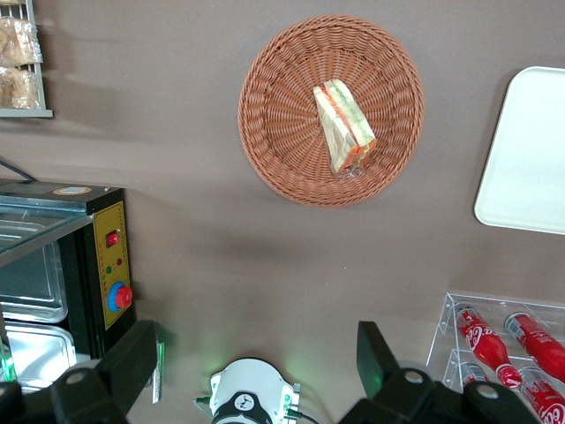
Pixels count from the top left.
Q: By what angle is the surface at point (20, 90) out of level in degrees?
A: 8 degrees
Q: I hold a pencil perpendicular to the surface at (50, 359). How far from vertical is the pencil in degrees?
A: 2 degrees
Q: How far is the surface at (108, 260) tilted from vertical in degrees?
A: 1 degree
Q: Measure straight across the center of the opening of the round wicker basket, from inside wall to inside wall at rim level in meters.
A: 0.28 m
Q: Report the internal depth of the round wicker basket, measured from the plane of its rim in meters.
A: 0.05 m
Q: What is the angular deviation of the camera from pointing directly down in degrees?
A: 16 degrees
